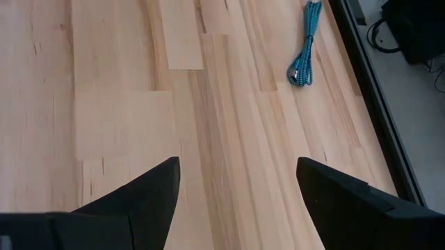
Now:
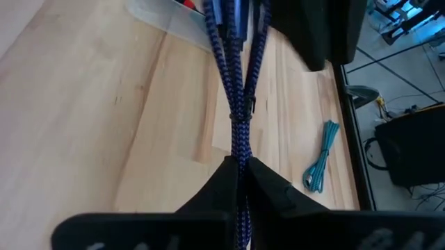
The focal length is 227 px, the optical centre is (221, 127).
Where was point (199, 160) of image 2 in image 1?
[159, 88]
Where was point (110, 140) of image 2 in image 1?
[47, 95]
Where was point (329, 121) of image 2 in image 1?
[309, 2]
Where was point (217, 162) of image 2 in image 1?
[182, 84]
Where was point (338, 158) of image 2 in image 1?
[327, 43]
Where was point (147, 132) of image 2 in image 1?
[87, 75]
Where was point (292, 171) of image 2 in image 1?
[273, 70]
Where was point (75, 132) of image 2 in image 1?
[0, 98]
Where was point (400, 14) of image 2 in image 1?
out of view
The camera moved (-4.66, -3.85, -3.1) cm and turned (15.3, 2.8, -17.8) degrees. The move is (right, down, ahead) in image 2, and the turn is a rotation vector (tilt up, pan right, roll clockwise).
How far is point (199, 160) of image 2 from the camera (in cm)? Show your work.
Match in image 1: (159, 88)
Lens distortion: small
Corrected for the turn = (159, 88) rotated by (-15.3, -2.8, 17.8) degrees = (154, 129)
Disparity in x = 154 - 199 = -45 px
Pixels from centre = 154 - 221 = -67 px
Depth = (focal length * move right - pixels from centre * move ahead) / disparity = (227 * (-4.66) - (-67) * (-3.1)) / (-45) = (-1057.82 - 207.7) / (-45) = -1265.52 / (-45) = 28.1 cm
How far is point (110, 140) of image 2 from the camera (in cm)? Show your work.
Match in image 1: (47, 95)
Lens distortion: small
Corrected for the turn = (47, 95) rotated by (-15.3, -2.8, 17.8) degrees = (44, 101)
Disparity in x = 44 - 110 = -66 px
Pixels from centre = 44 - 221 = -177 px
Depth = (focal length * move right - pixels from centre * move ahead) / disparity = (227 * (-4.66) - (-177) * (-3.1)) / (-66) = (-1057.82 - 548.7) / (-66) = -1606.52 / (-66) = 24.3 cm
